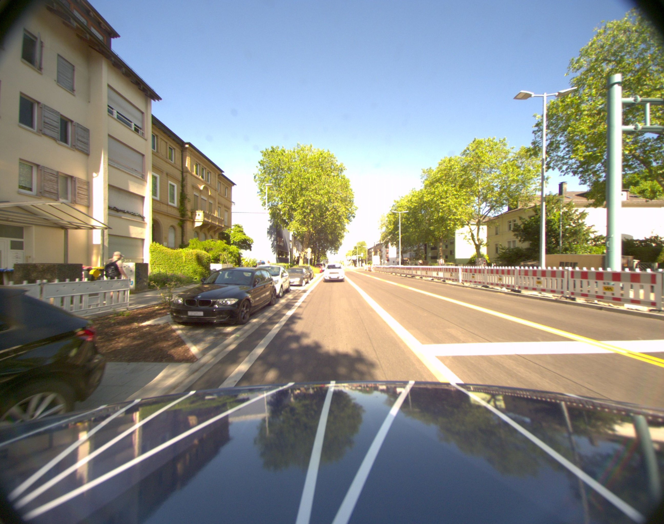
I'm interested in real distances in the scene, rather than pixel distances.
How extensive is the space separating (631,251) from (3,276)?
44.8 meters

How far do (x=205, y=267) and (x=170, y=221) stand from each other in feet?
22.4

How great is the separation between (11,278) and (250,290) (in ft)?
28.1

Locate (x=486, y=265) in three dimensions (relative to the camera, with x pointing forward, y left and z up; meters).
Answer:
(33.67, -22.13, -0.16)

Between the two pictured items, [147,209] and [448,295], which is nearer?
[448,295]

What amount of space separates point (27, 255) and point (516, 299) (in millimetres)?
21145

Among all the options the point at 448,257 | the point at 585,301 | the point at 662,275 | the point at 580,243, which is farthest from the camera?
the point at 448,257

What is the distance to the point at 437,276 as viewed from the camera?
1787 cm

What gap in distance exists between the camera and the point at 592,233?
26459 millimetres

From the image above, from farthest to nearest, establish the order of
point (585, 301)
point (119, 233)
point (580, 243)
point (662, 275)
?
point (580, 243)
point (662, 275)
point (119, 233)
point (585, 301)

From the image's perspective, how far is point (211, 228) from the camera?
24.2 m

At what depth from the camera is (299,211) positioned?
33.2m

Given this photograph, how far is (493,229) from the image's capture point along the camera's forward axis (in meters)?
45.2

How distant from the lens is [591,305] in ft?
25.1

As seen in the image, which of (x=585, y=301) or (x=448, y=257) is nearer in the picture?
(x=585, y=301)

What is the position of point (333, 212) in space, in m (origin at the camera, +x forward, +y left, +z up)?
(40.18, -0.05, 8.93)

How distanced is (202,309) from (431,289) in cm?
1233

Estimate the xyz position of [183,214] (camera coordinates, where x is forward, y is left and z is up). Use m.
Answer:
(20.38, 13.13, 4.40)

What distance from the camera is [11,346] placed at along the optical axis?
1.86m

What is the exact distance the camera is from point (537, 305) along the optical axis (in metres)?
8.49

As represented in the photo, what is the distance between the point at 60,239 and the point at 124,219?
3078 millimetres

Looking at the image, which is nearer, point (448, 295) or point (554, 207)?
point (448, 295)

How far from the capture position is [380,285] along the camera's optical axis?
1740 centimetres
